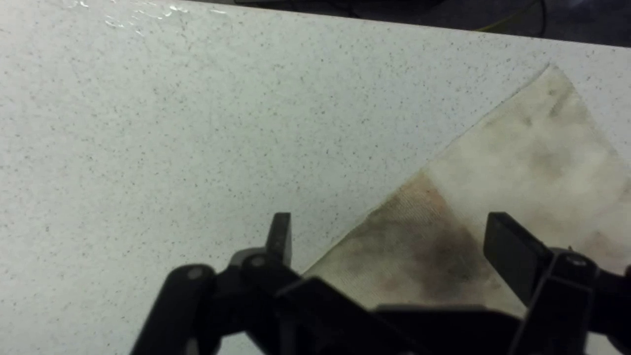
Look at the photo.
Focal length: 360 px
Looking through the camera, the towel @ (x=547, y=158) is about 28.8 cm away.
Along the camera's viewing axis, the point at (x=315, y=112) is 27.9 cm out.
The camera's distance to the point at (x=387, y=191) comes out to 29.6 cm.
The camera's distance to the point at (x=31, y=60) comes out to 26.0 cm.
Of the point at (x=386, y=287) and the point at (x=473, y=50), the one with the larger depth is the point at (x=386, y=287).
